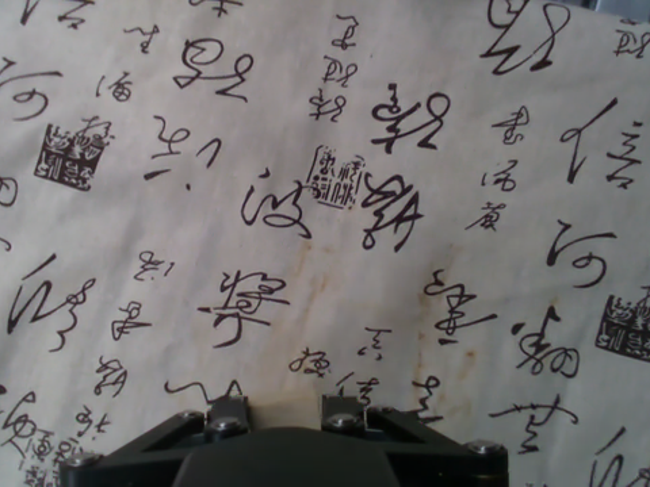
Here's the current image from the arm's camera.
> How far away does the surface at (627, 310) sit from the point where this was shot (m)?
0.330 m
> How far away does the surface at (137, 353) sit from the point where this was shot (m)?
0.310 m
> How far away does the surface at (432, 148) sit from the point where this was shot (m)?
0.332 m
